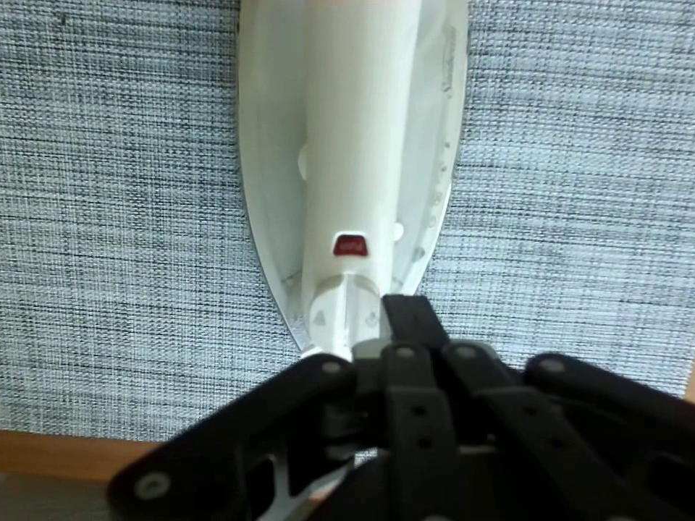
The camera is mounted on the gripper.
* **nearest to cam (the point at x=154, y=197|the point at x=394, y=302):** The point at x=394, y=302
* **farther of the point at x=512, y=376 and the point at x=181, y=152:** The point at x=181, y=152
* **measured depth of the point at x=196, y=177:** 296 millimeters
